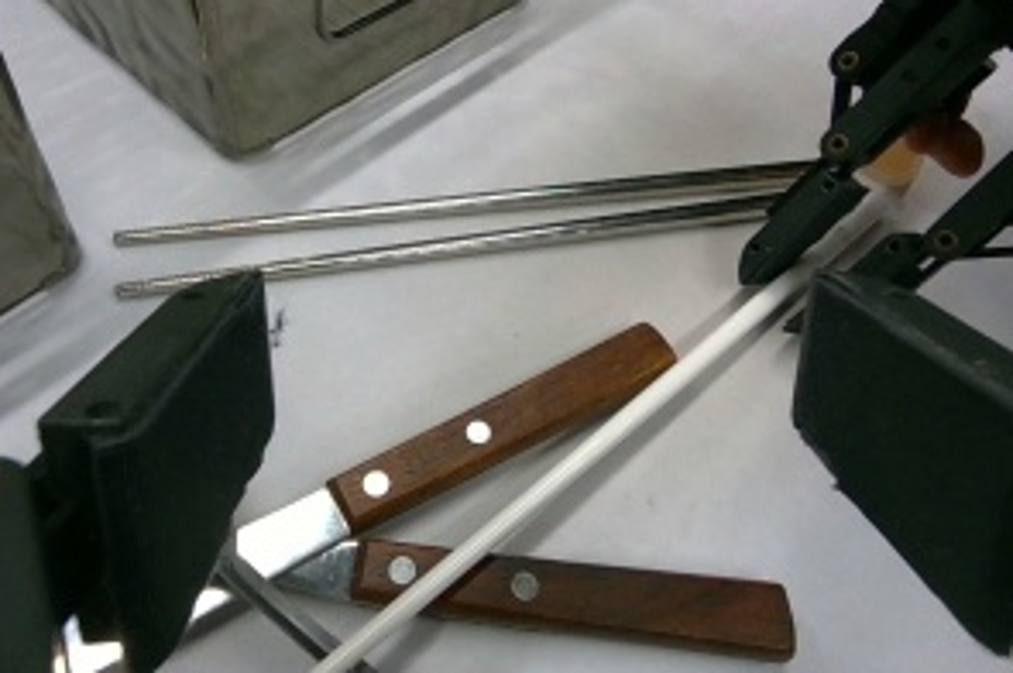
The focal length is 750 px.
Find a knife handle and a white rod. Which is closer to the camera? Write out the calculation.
Knife handle: pixel (564, 396), depth: about 18.9 cm
White rod: pixel (764, 303), depth: about 22.2 cm
Depths: 18.9 < 22.2
Closer: knife handle
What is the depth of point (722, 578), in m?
0.167
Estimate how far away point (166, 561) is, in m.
0.069
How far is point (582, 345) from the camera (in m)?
0.211
